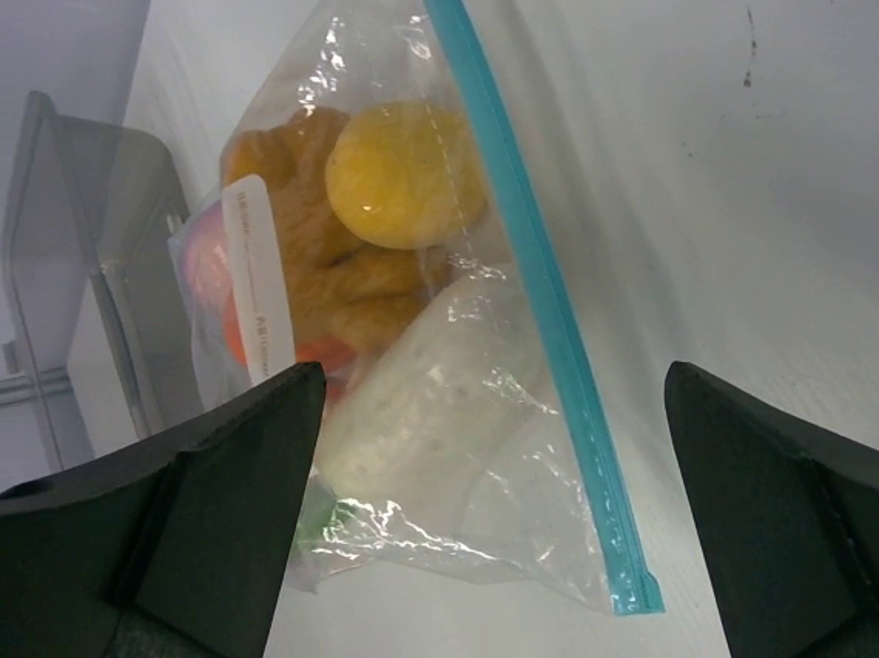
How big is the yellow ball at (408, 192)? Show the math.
Real size ~ 5.7 cm
Edges: (379, 105), (427, 246)
Size in pixels = sqrt((427 - 379)**2 + (246 - 105)**2) = 149 px
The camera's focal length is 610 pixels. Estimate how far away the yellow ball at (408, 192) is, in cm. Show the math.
Depth = focal length * real size / size in pixels = 610 * 5.7 / 149 = 23.3 cm
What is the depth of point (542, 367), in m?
0.20
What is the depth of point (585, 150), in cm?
23.2
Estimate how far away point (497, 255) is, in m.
0.22
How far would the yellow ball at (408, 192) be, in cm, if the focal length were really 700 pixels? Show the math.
Depth = focal length * real size / size in pixels = 700 * 5.7 / 149 = 26.8 cm
